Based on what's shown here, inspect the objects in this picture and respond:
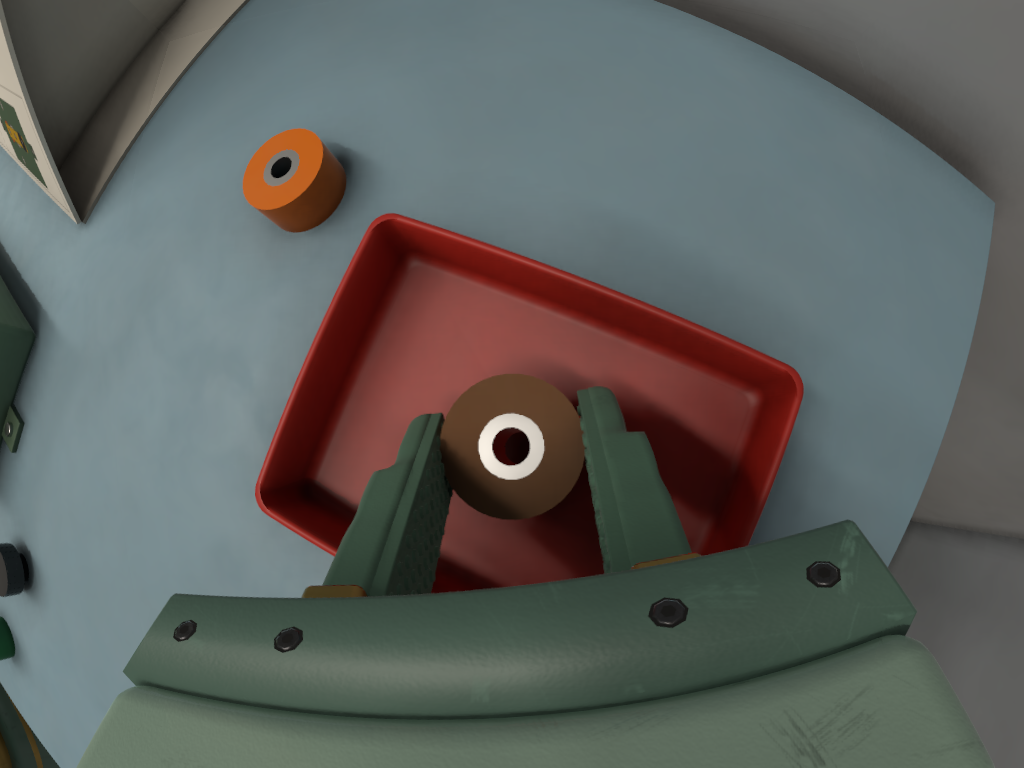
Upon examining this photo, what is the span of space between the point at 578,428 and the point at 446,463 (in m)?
0.04

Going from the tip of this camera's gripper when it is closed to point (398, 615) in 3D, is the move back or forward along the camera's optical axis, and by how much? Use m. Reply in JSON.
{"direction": "back", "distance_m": 0.090}

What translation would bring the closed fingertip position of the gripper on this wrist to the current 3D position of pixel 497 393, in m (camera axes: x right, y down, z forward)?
(-0.005, -0.011, -0.013)

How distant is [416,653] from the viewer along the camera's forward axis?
0.181 feet

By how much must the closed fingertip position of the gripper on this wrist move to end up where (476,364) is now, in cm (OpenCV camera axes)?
(-1.4, -2.1, 2.9)

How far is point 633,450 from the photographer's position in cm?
11.0

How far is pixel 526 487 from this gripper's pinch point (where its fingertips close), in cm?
2.3

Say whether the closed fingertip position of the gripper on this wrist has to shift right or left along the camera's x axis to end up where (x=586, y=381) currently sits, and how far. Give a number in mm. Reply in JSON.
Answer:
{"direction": "right", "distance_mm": 25}

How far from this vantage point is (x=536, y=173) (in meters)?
0.19

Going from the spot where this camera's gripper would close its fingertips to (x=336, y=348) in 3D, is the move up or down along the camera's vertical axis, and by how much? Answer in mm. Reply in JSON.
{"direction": "up", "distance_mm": 26}

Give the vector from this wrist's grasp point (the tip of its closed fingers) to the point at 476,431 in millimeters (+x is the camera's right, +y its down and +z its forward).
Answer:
(-11, -1, -14)

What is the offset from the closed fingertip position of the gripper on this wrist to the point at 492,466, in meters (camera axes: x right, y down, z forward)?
(-0.006, 0.009, -0.016)

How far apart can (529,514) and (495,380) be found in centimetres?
3.8

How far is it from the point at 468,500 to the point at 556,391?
3.8 centimetres

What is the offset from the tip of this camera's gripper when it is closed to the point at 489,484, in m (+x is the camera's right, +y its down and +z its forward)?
(-0.007, 0.014, -0.017)

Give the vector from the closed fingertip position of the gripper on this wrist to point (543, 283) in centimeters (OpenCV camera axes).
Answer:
(0.9, -4.6, 0.9)

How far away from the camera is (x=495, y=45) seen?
206 millimetres

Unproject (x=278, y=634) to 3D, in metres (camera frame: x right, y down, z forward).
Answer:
(-0.033, 0.035, 0.060)

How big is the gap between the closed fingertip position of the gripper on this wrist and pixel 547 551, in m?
0.05

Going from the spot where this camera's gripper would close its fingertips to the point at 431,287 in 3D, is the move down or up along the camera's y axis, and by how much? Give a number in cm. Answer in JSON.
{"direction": "up", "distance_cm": 5.0}
